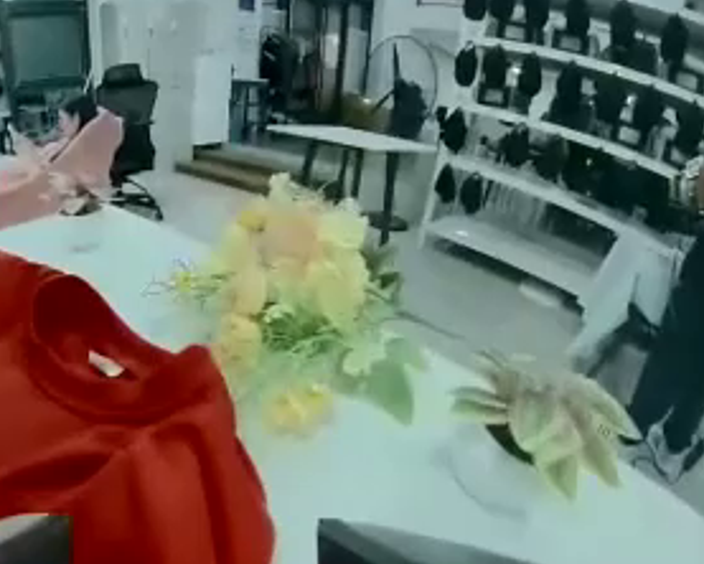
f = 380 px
* **more remote of the spot at pixel (191, 118) and the spot at pixel (199, 209):** the spot at pixel (191, 118)
* **depth reading for the spot at pixel (123, 105):** 2.33m
* **closest to lens, the spot at pixel (354, 501) or the spot at pixel (82, 466):** the spot at pixel (82, 466)
* **distant one of the spot at pixel (100, 72), the spot at pixel (321, 504):** the spot at pixel (100, 72)
* **the spot at pixel (321, 504) to the spot at pixel (82, 466) straight line:** 0.12m
